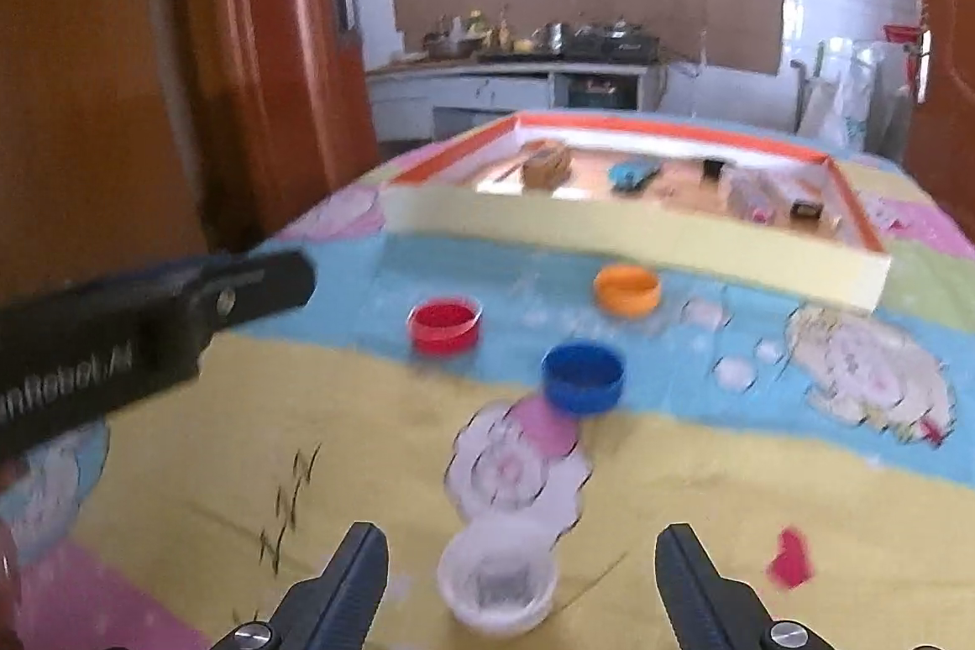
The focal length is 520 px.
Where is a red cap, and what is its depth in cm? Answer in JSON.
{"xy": [445, 324], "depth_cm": 21.8}
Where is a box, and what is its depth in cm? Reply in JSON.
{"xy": [636, 243], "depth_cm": 26.1}
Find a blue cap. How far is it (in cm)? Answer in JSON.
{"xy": [582, 377], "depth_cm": 19.3}
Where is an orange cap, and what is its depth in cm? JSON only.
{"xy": [626, 289], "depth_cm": 23.7}
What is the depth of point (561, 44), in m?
1.806
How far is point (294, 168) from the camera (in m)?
0.361
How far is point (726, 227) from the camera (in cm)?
23.5
